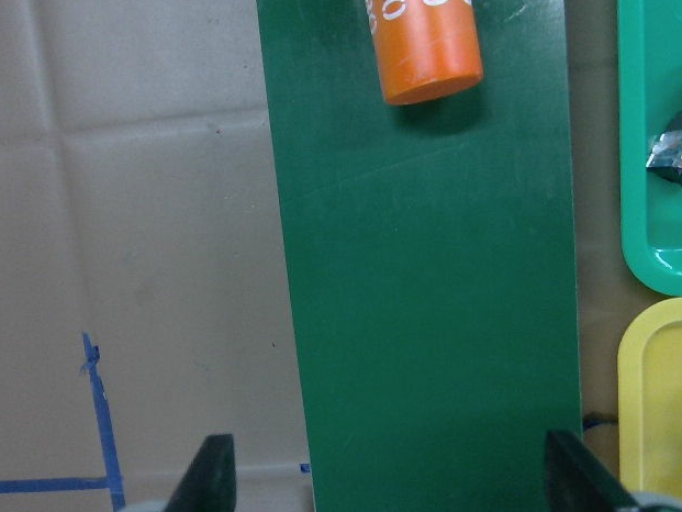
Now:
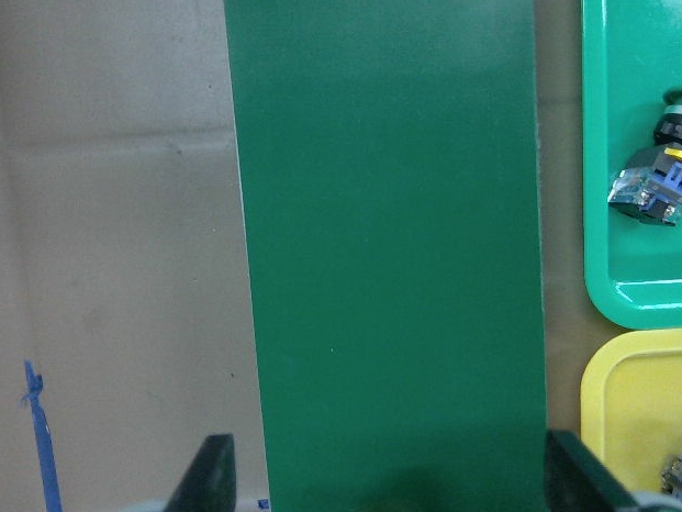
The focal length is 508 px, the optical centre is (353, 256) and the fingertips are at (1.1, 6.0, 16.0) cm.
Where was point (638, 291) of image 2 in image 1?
[678, 258]
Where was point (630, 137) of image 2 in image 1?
[671, 100]
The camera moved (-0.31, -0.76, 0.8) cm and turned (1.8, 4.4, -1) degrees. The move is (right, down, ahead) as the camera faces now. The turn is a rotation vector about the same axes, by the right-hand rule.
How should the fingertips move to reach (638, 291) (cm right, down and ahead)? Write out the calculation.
Match in image 1: (678, 258)
Lens distortion: small
Corrected for the turn = (678, 258) rotated by (-1.8, -4.4, 1) degrees = (626, 279)
Disparity in x = 626 - 638 = -12 px
Pixels from centre = 626 - 353 = 273 px
Depth = (focal length * move right - pixels from centre * move ahead) / disparity = (508 * (-0.31) - 273 * 0.8) / (-12) = (-157.48 - 218.4) / (-12) = -375.88 / (-12) = 31.3 cm
Right of the camera = (x - centre x) * depth / focal length = (638 - 353) * 31.3 / 508 = 17.6 cm
Down from the camera = (y - centre y) * depth / focal length = (291 - 256) * 31.3 / 508 = 2.2 cm
Offset = (right, down, depth) - fingertips = (17.6, 2.2, 31.3) - (1.1, 6.0, 16.0) = (16.5, -3.8, 15.3) cm
Between the fingers? no
